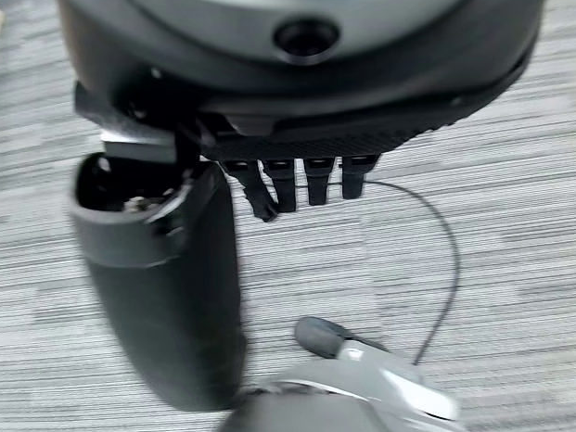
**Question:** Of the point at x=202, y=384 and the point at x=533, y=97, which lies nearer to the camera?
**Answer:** The point at x=202, y=384 is nearer the lens.

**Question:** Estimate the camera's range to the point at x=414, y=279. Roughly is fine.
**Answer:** Maybe 61 cm.

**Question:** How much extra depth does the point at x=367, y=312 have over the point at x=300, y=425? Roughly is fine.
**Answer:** It's 45 cm farther away.

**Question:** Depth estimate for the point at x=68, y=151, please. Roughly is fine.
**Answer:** The camera is 80 cm from the point at x=68, y=151.

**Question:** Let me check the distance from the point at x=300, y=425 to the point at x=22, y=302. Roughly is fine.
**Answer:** 90 cm or so.

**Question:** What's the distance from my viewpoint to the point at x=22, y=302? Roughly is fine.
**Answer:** The depth is 71 cm.

